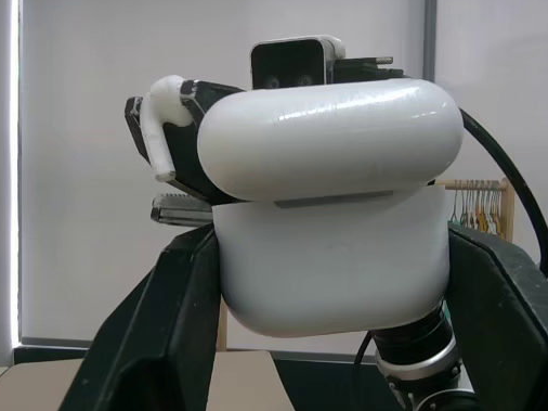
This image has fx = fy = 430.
How far is the point at column 360, row 178 from where the picture was taken?
Answer: Around 0.080m.
When you look at this picture and think about how far things are from the camera, which would you say is nearer, the point at column 440, row 14 or the point at column 442, row 266?
Answer: The point at column 442, row 266.
depth of the point at column 388, row 293
Answer: Around 0.087m.
What's the depth to the point at column 411, row 166?
Answer: Around 0.080m.
Is the gap between the camera and the point at column 326, row 99 smaller than 0.05m?
Answer: No.
Depth reading at the point at column 100, row 335?
Answer: Around 0.065m.
Can you measure the point at column 326, row 99 to the point at column 100, row 335?
Answer: Around 0.055m.
